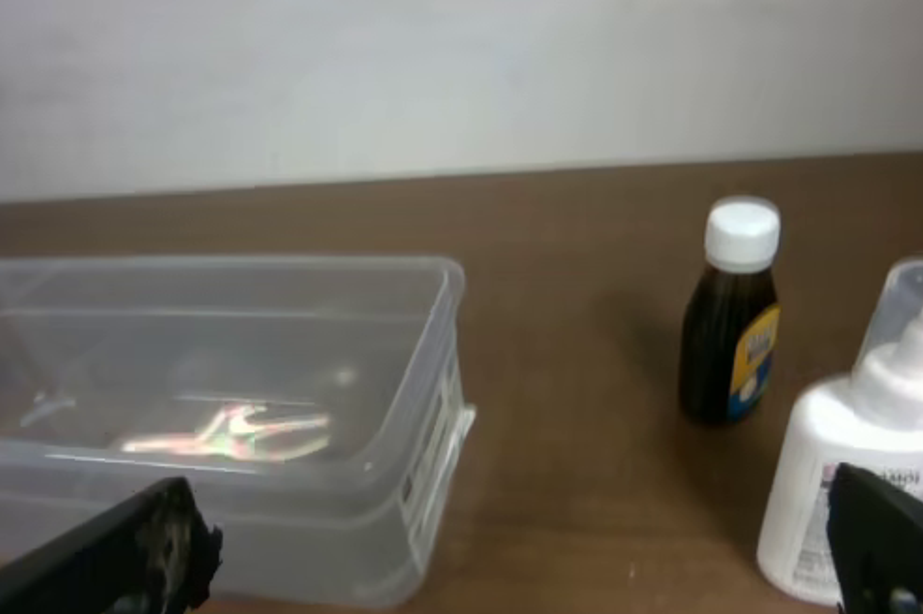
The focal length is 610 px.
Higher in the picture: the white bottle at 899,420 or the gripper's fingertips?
the white bottle at 899,420
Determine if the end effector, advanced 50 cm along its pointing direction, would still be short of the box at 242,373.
no
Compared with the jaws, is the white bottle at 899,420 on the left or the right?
right
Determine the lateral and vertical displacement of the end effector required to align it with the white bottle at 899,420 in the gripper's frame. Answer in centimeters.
right by 12.2 cm, then down by 3.9 cm
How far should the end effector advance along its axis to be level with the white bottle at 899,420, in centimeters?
7.6 cm
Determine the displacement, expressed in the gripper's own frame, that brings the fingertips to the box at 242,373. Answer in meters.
left by 0.146 m, then down by 0.123 m, then forward by 0.231 m
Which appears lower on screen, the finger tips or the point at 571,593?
the point at 571,593
